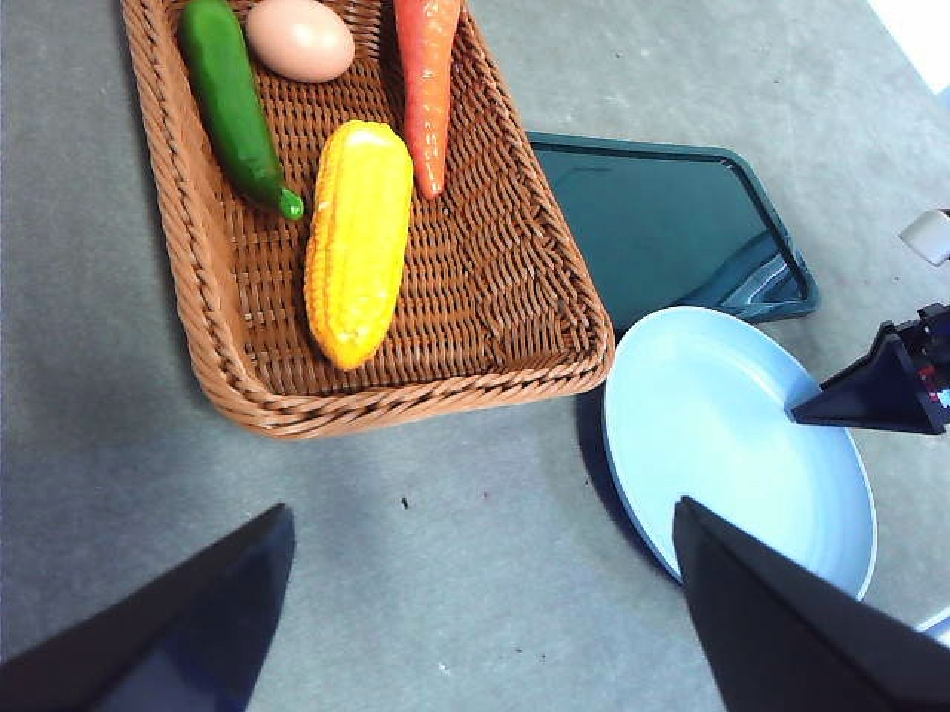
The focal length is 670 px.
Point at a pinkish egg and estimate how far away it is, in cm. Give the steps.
Pixel: (302, 40)
Opposite edges: (248, 40), (352, 40)
Size in pixels = 352 - 248 = 104 px
Real size ≈ 5.6 cm
Depth = focal length * real size / size in pixels = 670 * 5.6 / 104 = 36.1 cm
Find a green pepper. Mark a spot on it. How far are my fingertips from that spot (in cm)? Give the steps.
Where the fingertips would meet: at (491, 518), depth ≈ 12.3 cm
Green pepper: at (210, 30), depth ≈ 33.9 cm
Ahead = object depth - fingertip depth = 33.9 - 12.3 = 21.6 cm
Right of the fingertips ≈ -13.9 cm
Down from the fingertips ≈ -19.3 cm
Total distance = sqrt(ahead^2 + right^2 + down^2) = sqrt(21.6^2 + (-13.9)^2 + (-19.3)^2) = 32.1 cm
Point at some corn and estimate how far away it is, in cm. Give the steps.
Pixel: (364, 177)
Opposite edges: (311, 238), (403, 252)
Size in pixels = sqrt((403 - 311)^2 + (252 - 238)^2) = 93 px
Real size ≈ 4.2 cm
Depth = focal length * real size / size in pixels = 670 * 4.2 / 93 = 30.3 cm
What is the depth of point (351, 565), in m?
0.293
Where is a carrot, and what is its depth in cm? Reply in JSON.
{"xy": [426, 22], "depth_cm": 38.3}
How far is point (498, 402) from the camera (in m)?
0.293
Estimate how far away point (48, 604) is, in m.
0.240
